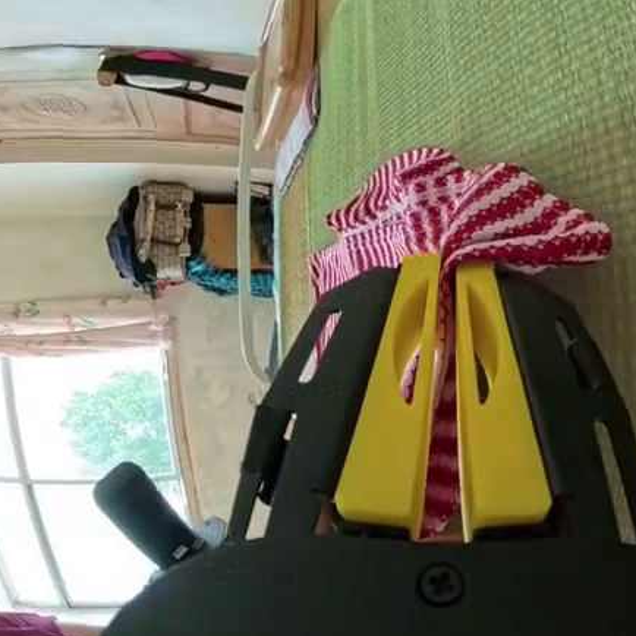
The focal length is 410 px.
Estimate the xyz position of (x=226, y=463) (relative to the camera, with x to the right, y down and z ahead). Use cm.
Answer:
(-69.1, 103.3, 293.5)

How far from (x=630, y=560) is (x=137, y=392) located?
10.349ft

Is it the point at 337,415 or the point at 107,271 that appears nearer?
the point at 337,415

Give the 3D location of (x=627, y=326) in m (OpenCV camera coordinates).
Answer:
(0.138, 0.007, 0.150)

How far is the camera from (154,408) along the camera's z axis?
2903mm

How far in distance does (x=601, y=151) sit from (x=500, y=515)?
18.1cm

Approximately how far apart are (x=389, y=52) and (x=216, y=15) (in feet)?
2.434

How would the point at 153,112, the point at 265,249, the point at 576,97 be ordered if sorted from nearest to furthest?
the point at 576,97 < the point at 153,112 < the point at 265,249

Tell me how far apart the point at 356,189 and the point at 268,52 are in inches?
22.36

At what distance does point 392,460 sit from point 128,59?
1336mm

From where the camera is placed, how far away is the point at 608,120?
0.481 ft

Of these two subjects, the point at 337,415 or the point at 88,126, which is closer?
the point at 337,415

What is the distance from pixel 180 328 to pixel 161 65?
198.8 cm

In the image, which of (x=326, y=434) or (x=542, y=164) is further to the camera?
(x=542, y=164)

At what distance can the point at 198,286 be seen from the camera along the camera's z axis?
2841mm

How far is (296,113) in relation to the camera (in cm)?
71.4

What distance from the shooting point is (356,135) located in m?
0.486

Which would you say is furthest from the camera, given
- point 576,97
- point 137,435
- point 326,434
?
point 137,435

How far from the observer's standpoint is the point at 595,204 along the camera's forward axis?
0.162m

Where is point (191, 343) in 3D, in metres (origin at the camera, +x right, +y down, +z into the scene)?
(-0.871, 0.181, 2.842)

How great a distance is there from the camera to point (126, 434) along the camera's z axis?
2887 mm

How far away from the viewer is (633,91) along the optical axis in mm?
129

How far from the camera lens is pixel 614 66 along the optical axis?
13.7 cm
